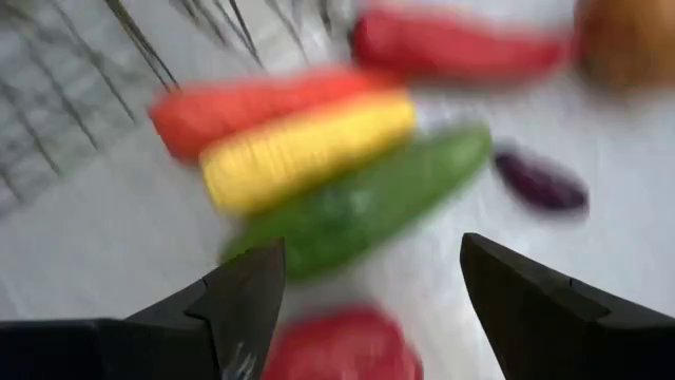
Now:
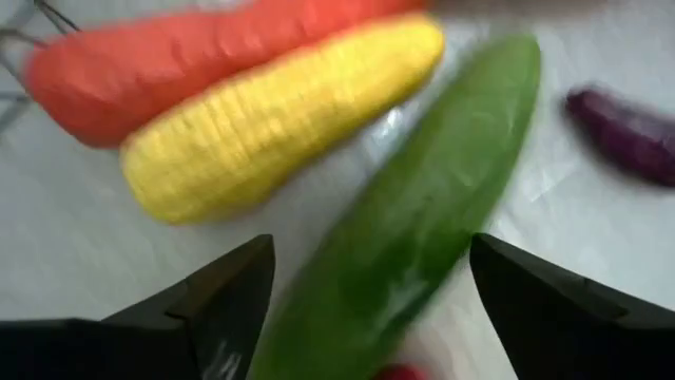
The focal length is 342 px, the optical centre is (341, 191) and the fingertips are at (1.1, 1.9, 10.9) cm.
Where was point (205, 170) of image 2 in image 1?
[256, 176]
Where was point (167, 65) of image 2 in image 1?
[240, 113]
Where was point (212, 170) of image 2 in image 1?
[262, 176]
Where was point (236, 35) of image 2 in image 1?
[285, 98]
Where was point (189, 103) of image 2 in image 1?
[253, 136]
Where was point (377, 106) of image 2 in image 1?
[371, 148]
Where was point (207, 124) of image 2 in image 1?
[263, 149]
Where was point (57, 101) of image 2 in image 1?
[170, 128]
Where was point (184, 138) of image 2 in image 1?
[247, 155]
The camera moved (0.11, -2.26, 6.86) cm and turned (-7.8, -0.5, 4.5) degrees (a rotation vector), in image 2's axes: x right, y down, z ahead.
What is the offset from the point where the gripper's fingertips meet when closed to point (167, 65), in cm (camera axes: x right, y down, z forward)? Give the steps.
Match in image 1: (240, 113)
Lens distortion: small
Corrected for the turn = (240, 113) rotated by (7.8, 0.5, -4.5) degrees = (231, 71)
Disparity in x = 231 - 167 = 64 px
Pixels from centre = 231 - 341 = -110 px
Depth = (focal length * move right - pixels from centre * move ahead) / disparity = (342 * 0.11 - (-110) * 6.86) / 64 = (37.62 - (-754.6)) / 64 = 792.22 / 64 = 12.4 cm
Right of the camera = (x - centre x) * depth / focal length = (167 - 341) * 12.4 / 342 = -6.3 cm
Down from the camera = (y - centre y) * depth / focal length = (65 - 191) * 12.4 / 342 = -4.6 cm
Offset = (right, down, depth) - fingertips = (-6.3, -4.6, 12.4) - (1.1, 1.9, 10.9) = (-7.4, -6.5, 1.5) cm
Between the fingers? no
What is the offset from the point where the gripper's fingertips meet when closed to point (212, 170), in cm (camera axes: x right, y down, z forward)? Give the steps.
Match in image 1: (262, 176)
Lens distortion: small
Corrected for the turn = (262, 176) rotated by (7.8, 0.5, -4.5) degrees = (261, 135)
Disparity in x = 261 - 212 = 49 px
Pixels from centre = 261 - 341 = -80 px
Depth = (focal length * move right - pixels from centre * move ahead) / disparity = (342 * 0.11 - (-80) * 6.86) / 49 = (37.62 - (-548.8)) / 49 = 586.42 / 49 = 12.0 cm
Right of the camera = (x - centre x) * depth / focal length = (212 - 341) * 12.0 / 342 = -4.5 cm
Down from the camera = (y - centre y) * depth / focal length = (170 - 191) * 12.0 / 342 = -0.7 cm
Offset = (right, down, depth) - fingertips = (-4.5, -0.7, 12.0) - (1.1, 1.9, 10.9) = (-5.6, -2.6, 1.1) cm
Between the fingers? no
